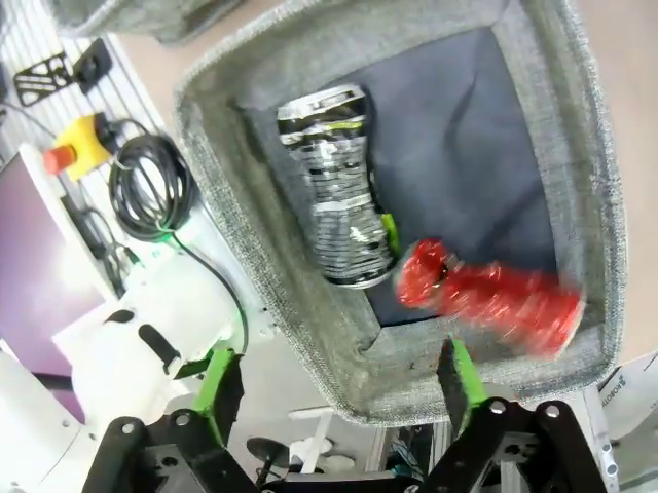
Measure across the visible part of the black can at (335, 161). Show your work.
Physical size ≈ 13.1 cm
Endpoints: (318, 92), (367, 288)
Apparent size = √((367 − 318)² + (288 − 92)²) = 202 px
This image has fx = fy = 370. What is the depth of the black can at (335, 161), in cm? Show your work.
Distance = focal length × physical size ÷ apparent size = 370 × 13.1 ÷ 202 = 24.0 cm
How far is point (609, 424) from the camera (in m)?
1.345
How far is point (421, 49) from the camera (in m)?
0.212
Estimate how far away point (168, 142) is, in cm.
44.8
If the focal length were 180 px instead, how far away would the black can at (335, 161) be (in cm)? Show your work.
Distance = focal length × physical size ÷ apparent size = 180 × 13.1 ÷ 202 = 11.7 cm
